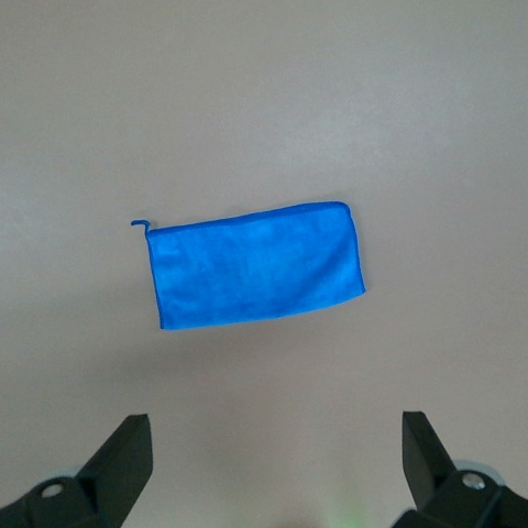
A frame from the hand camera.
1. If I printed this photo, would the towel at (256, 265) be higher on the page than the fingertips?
yes
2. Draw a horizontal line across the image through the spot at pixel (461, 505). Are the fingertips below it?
no
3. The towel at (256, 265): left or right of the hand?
left
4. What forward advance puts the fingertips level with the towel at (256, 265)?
43.5 centimetres
